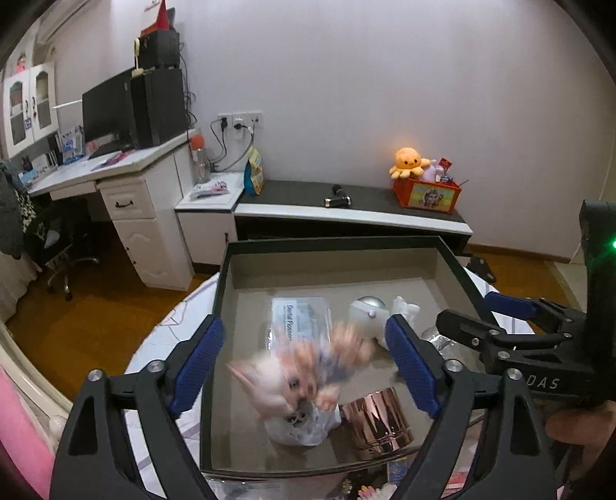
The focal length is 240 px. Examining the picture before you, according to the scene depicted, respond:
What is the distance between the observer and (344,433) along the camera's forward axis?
0.16 metres

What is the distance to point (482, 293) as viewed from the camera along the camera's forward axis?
27.5cm

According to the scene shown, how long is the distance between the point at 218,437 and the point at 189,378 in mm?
116

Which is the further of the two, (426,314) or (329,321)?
(426,314)

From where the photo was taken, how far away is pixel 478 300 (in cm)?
20.9

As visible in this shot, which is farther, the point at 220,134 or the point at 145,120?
the point at 220,134

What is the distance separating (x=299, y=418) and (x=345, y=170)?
1.25m

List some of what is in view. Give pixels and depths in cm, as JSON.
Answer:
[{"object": "low cabinet", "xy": [347, 215], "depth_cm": 100.2}, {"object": "white desk", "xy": [128, 192], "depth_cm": 75.5}, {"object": "flat dental floss packet", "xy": [301, 319], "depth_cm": 21.6}, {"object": "orange toy box", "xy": [426, 192], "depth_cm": 103.4}, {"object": "rose-gold box", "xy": [374, 416], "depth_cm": 13.8}, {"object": "dark-rimmed tray", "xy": [227, 277], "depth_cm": 24.8}]

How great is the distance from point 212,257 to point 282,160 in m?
0.64

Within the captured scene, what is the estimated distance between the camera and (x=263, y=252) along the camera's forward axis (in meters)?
0.27

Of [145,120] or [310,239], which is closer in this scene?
[310,239]

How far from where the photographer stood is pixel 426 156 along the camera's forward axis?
1119 mm

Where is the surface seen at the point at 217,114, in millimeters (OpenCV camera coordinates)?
(-452, -734, 1046)

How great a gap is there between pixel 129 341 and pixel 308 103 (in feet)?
4.85

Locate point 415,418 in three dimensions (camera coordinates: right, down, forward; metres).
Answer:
(0.105, 0.153, 0.162)

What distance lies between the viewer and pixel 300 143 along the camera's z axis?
1.14m

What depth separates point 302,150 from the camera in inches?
45.97

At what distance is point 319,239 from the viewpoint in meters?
0.28
